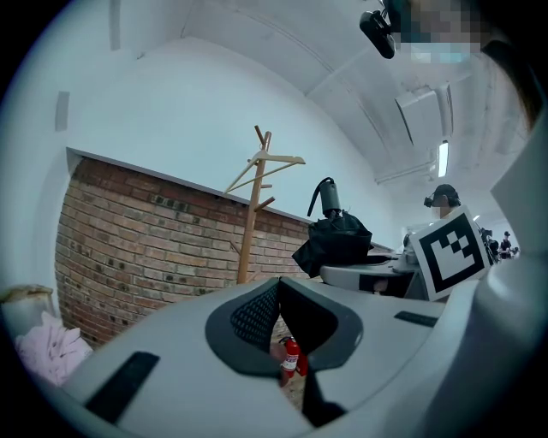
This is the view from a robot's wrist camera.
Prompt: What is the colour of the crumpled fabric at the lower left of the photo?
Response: The crumpled fabric is pale pink.

Prompt: Find how much deeper the spot at (249, 225) is than the spot at (335, 239) in this image. No need to be exact.
Response: roughly 300 mm

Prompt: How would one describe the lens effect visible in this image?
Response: Strong fisheye distortion with dark corners.

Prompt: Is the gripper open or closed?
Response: The gripper appears to be open, with a gap visible between its jaws.

Prompt: Is the spot at (312, 129) nearer the camera than the spot at (250, 116) is?
Response: no

